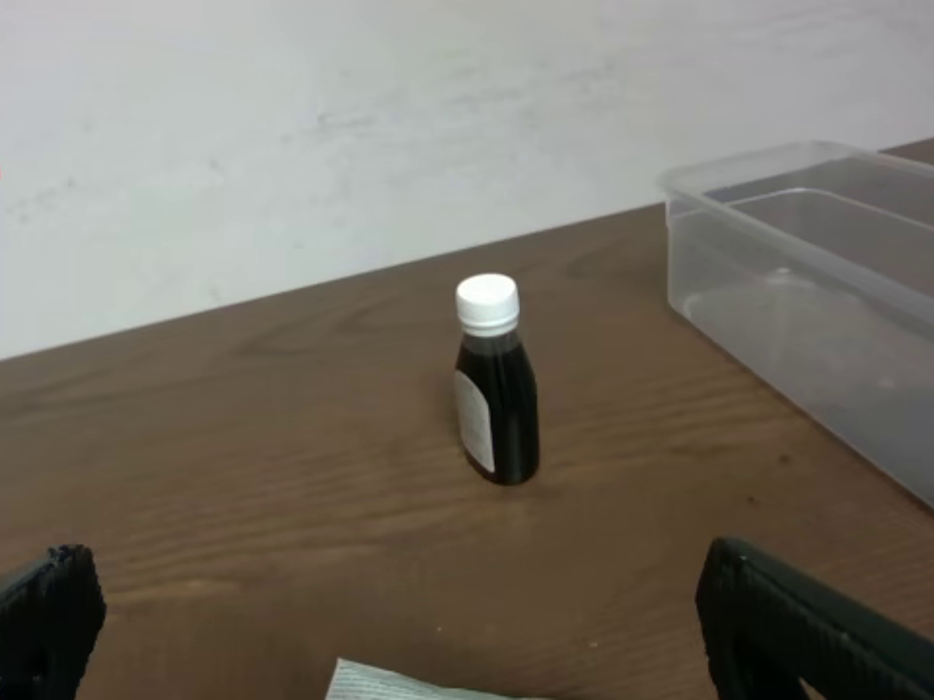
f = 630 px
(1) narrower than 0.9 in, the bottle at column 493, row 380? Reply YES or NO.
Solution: NO
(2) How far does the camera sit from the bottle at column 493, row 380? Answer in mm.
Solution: Somewhere near 313 mm.
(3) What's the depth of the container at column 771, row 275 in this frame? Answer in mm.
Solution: 350 mm from the camera.
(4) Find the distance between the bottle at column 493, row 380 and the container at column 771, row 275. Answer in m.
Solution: 0.176 m
